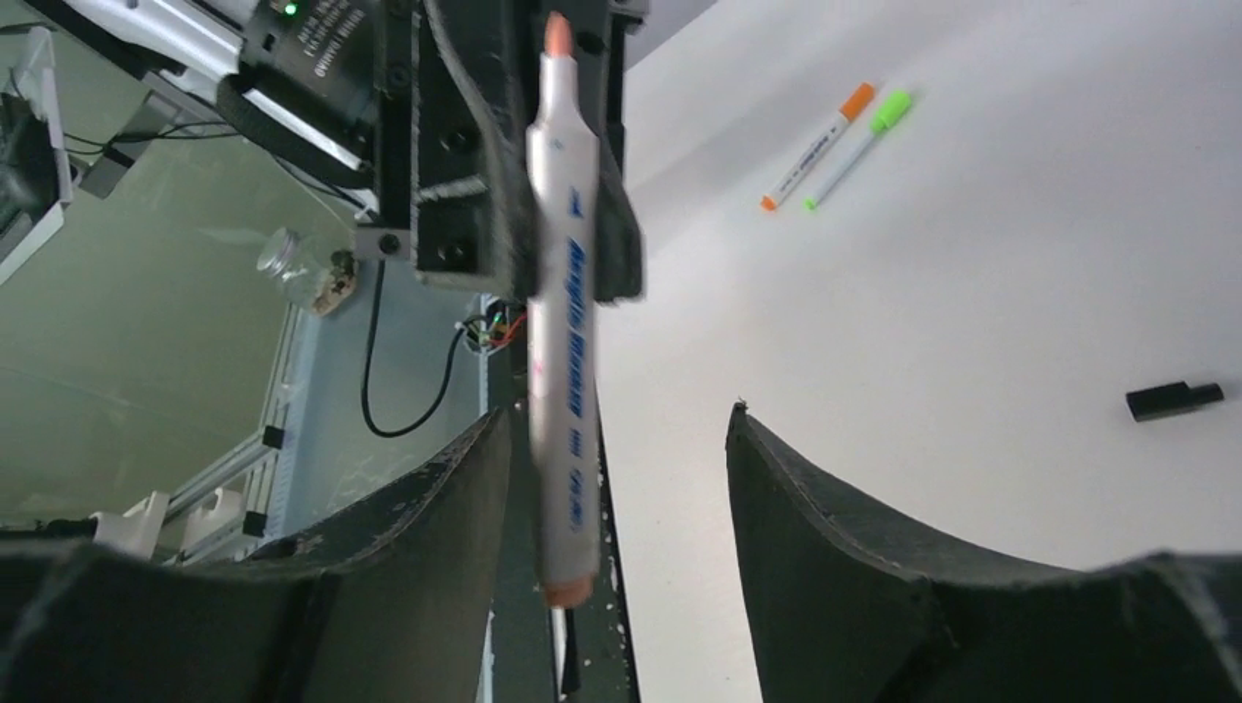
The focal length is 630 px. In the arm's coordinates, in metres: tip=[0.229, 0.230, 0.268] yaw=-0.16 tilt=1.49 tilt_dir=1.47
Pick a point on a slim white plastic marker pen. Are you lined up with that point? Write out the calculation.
Slim white plastic marker pen: at (563, 142)
Spot straight below the gripper: (908, 603)
Offset right in the picture ≈ 0.019 m (measured in the arm's xy plane; from this camera angle, the point appears left of the landing spot)
Offset up in the picture ≈ 0.041 m
Picture right, in the arm's axes = (cos(yaw), sin(yaw)) = (cos(-0.16), sin(-0.16)) = (0.987, -0.159)
Picture up, in the arm's axes = (-sin(yaw), cos(yaw)) = (0.159, 0.987)
Move = offset right · picture right + offset up · picture up = 0.019 · (0.987, -0.159) + 0.041 · (0.159, 0.987) = (0.025, 0.037) m
New position = tip + move = (0.229, 0.230) + (0.025, 0.037) = (0.254, 0.267) m
Distance to move = √(0.025² + 0.037²) = 0.045 m
Lined up (within 0.02 m)? 0.045 ≥ 0.02, so no
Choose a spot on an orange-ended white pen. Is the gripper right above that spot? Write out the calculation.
Orange-ended white pen: at (864, 94)
Spot straight below the gripper: (908, 603)
Offset right in the picture ≈ 0.057 m (measured in the arm's xy plane; from this camera angle, the point appears left of the landing spot)
Offset up in the picture ≈ 0.363 m
Picture right, in the arm's axes = (cos(yaw), sin(yaw)) = (cos(-0.16), sin(-0.16)) = (0.987, -0.159)
Picture up, in the arm's axes = (-sin(yaw), cos(yaw)) = (0.159, 0.987)
Move = offset right · picture right + offset up · picture up = 0.057 · (0.987, -0.159) + 0.363 · (0.159, 0.987) = (0.114, 0.349) m
New position = tip + move = (0.229, 0.230) + (0.114, 0.349) = (0.343, 0.579) m
Distance to move = √(0.114² + 0.349²) = 0.367 m
Lined up (within 0.02 m)? 0.367 ≥ 0.02, so no
